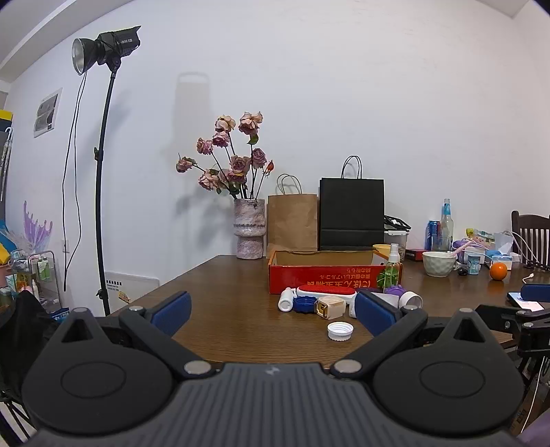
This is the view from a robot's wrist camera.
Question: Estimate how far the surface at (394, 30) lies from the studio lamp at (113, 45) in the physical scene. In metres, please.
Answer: A string stretched from the studio lamp at (113, 45) to the surface at (394, 30) would measure 1.380 m.

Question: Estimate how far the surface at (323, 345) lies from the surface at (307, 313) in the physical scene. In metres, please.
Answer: A string stretched from the surface at (307, 313) to the surface at (323, 345) would measure 0.127 m.

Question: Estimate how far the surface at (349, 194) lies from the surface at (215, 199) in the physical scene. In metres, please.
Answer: A string stretched from the surface at (215, 199) to the surface at (349, 194) would measure 0.587 m.

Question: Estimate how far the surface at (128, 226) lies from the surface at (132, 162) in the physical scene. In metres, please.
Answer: A string stretched from the surface at (132, 162) to the surface at (128, 226) would measure 0.342 m.

